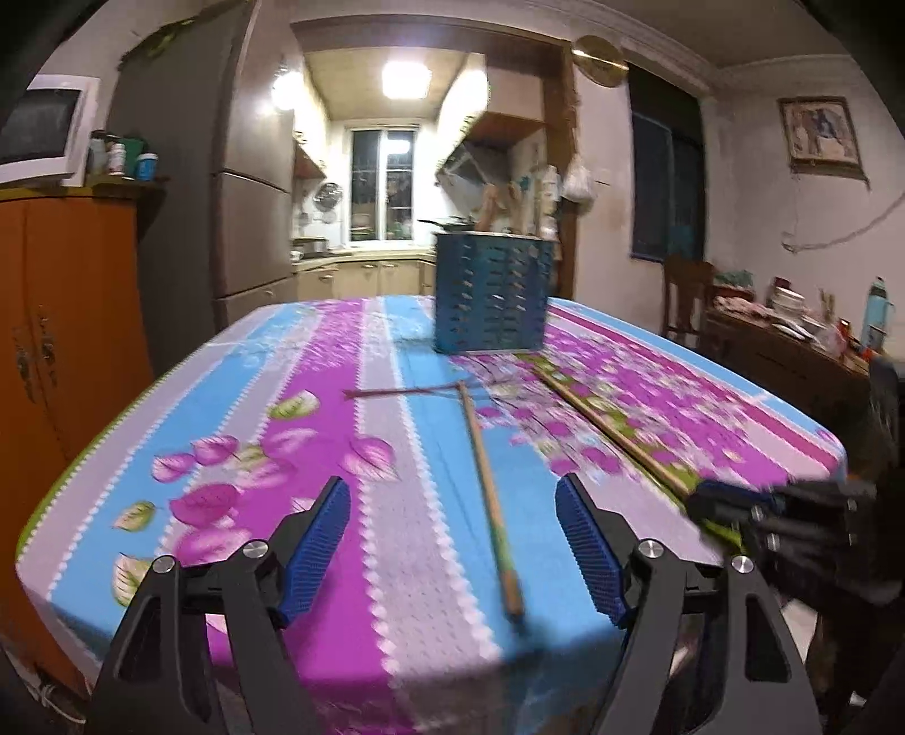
Operator: For my lab report, what is the width of the blue perforated utensil holder? I need it in cm. Answer in a sentence.
Robot: The physical width of the blue perforated utensil holder comes out to 13.2 cm.
Operator: Checking: how far is the wooden chopstick @ (513, 606) from my camera right now? I need it in cm. Answer in a sentence.
Robot: The distance from the camera to the wooden chopstick @ (513, 606) is 11.5 cm.
Operator: How much distance separates the camera from the blue perforated utensil holder? I need it in cm. Answer in a sentence.
Robot: The image puts the blue perforated utensil holder at a depth of 37.5 cm.
